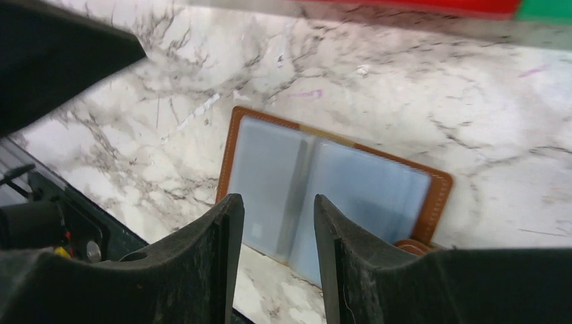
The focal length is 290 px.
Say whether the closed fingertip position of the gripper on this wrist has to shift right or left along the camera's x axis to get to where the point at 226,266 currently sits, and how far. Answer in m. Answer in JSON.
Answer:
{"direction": "left", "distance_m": 0.020}

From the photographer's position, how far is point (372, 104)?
0.587 feet

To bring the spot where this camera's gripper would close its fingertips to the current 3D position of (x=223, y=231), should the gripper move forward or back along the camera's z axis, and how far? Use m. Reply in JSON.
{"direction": "back", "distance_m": 0.034}

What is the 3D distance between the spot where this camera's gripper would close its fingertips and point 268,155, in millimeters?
67

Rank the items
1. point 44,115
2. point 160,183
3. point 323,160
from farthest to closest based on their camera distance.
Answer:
point 160,183
point 323,160
point 44,115

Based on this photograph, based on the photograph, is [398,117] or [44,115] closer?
[44,115]

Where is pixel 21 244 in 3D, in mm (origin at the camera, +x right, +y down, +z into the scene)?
(-310, 94, 336)

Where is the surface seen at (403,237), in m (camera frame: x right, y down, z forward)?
(0.064, 0.041, 0.162)

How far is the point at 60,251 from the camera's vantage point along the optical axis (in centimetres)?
37.7

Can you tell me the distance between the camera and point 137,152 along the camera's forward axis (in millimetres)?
301

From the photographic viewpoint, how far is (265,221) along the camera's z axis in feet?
0.71

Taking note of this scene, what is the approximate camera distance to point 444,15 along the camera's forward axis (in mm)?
156

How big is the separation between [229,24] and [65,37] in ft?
0.39

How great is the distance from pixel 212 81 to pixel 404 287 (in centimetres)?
22.9

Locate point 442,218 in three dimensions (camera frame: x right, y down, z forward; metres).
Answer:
(0.088, 0.031, 0.165)

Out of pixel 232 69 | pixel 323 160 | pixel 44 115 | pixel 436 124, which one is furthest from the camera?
pixel 232 69

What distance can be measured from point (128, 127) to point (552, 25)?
337 millimetres

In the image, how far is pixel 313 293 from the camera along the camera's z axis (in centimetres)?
21.3

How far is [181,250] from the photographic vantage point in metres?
0.08

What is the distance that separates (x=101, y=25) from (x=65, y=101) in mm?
42

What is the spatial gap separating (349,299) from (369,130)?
0.407ft

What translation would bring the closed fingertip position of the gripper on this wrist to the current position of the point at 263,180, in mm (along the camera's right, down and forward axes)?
(-13, -7, 65)

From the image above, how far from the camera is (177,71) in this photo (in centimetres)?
26.0

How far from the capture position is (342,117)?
0.620 feet

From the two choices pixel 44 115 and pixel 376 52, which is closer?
pixel 44 115

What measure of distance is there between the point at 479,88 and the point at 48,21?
0.21m
